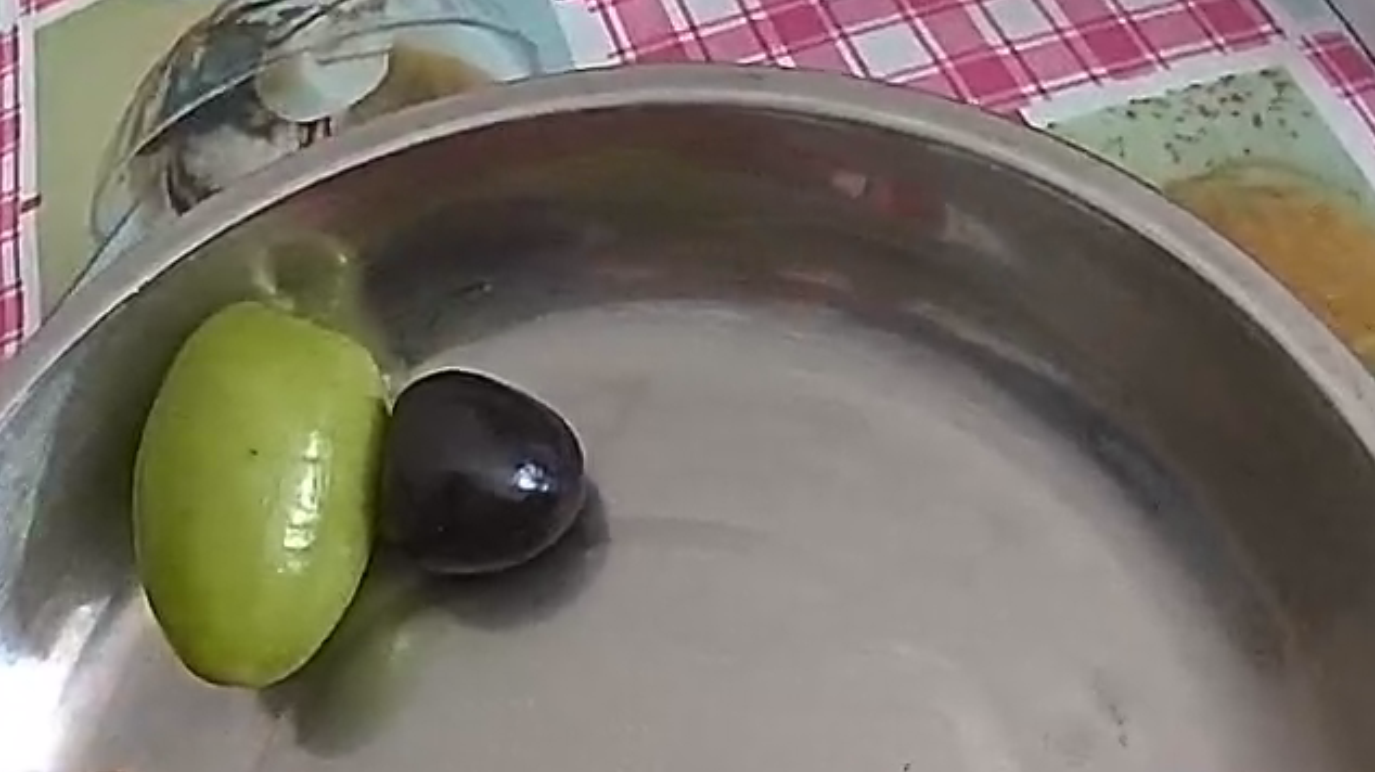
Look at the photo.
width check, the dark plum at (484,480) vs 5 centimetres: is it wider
No.

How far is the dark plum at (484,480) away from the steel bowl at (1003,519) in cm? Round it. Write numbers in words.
Seven centimetres.

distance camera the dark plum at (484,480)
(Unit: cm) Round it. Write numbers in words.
Eighteen centimetres.

